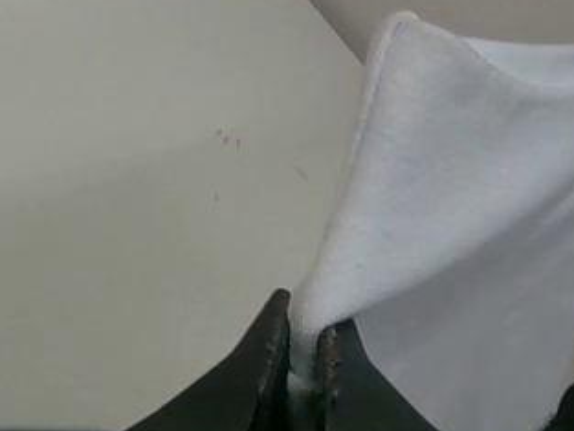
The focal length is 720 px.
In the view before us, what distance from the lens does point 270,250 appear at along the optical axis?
0.697 m

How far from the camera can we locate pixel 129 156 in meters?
0.680

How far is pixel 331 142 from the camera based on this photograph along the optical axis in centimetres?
83.5

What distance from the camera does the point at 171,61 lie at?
2.573 feet

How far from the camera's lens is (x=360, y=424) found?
80 millimetres

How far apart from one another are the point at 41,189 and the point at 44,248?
58 mm

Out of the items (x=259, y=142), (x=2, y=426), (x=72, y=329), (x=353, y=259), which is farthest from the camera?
(x=259, y=142)

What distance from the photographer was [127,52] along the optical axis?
2.497 ft

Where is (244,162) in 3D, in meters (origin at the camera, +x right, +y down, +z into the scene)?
(-0.042, -0.055, 0.748)

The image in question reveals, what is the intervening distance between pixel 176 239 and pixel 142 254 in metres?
0.039

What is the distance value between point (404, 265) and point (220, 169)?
1.892 feet

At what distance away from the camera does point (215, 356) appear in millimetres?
601

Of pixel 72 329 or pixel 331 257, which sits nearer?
pixel 331 257

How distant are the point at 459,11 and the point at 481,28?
0.037 metres

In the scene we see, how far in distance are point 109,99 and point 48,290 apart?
222 mm

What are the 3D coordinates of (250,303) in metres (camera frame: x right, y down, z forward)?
(-0.032, 0.079, 0.649)

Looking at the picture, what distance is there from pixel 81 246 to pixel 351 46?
1.831 ft

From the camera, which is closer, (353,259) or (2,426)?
(353,259)

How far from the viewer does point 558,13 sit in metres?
0.807

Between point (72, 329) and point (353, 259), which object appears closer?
point (353, 259)

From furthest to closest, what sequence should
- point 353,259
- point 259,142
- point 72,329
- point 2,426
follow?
point 259,142
point 72,329
point 2,426
point 353,259

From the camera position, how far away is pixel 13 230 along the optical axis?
22.88 inches

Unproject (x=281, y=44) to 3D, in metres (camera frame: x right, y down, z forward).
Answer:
(-0.006, -0.212, 0.900)
